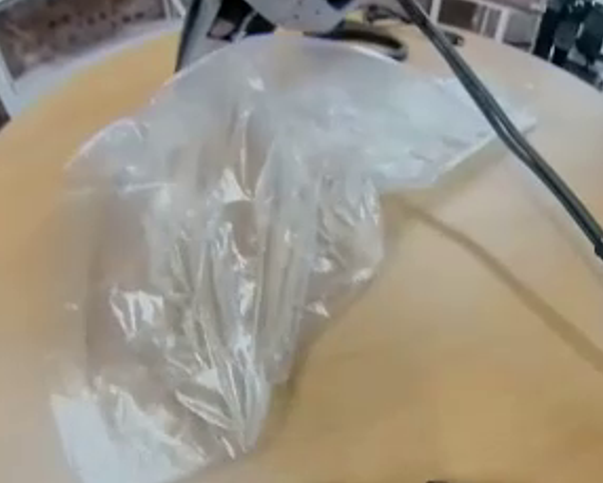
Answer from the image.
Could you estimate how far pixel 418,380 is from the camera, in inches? around 4.8 inches
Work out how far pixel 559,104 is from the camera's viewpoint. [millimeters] around 357 millimeters
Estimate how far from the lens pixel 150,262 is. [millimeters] around 171 millimeters
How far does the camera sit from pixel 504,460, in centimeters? around 9.2 centimeters
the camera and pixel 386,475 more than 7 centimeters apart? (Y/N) Y
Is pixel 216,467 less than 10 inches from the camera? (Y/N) Y
